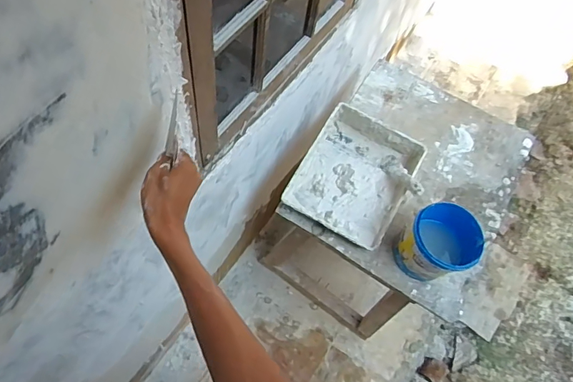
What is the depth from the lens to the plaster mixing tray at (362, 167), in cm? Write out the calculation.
Edges: (387, 126), (329, 230)
Real span parallel to the image plane ≈ 33.0 cm
Span in the image = sqrt((387 - 329)^2 + (230 - 126)^2) = 119 px
Focal length ≈ 430 px
Distance from the camera = focal length * real span / span in the image = 430 * 33.0 / 119 = 119.2 cm
